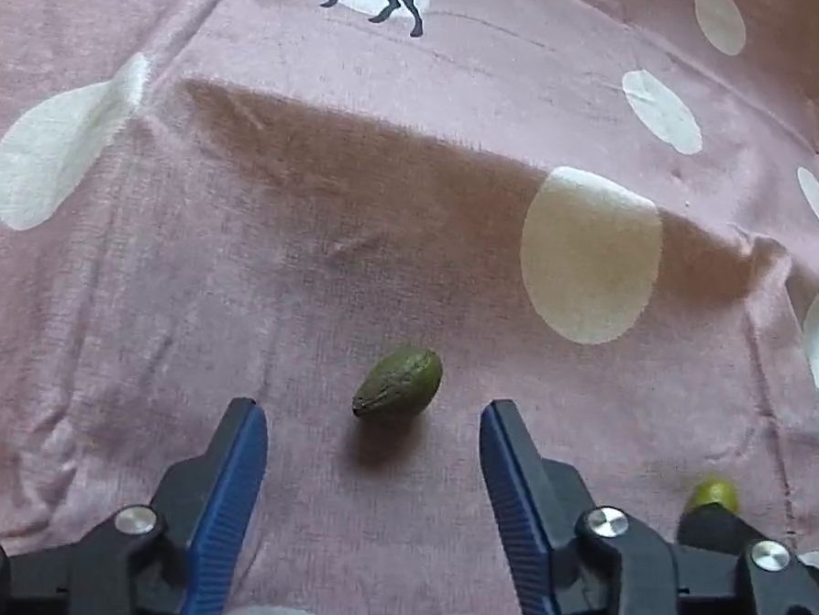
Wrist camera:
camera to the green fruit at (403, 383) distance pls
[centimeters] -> 14.7 centimeters
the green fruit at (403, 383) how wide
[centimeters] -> 2.1 centimeters
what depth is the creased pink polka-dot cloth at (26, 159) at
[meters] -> 0.155 meters
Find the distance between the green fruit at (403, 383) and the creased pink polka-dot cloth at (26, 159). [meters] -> 0.140 meters
